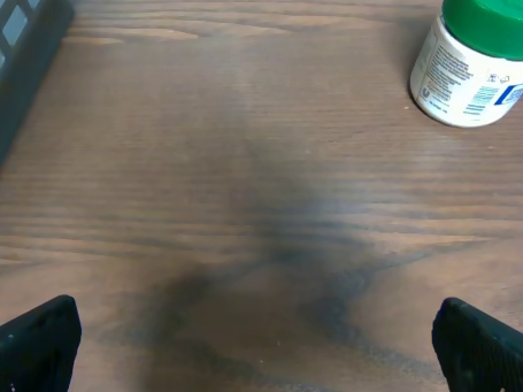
### Find the gripper displacement, left-right and up-down in the camera view, that aligns it with the green-lidded white jar near (493, 47).
12.4 centimetres to the right, 5.2 centimetres up.

### Estimate how much forward motion is left before the fingertips draw even with the green-lidded white jar near (493, 47).
Approx. 13.2 centimetres.

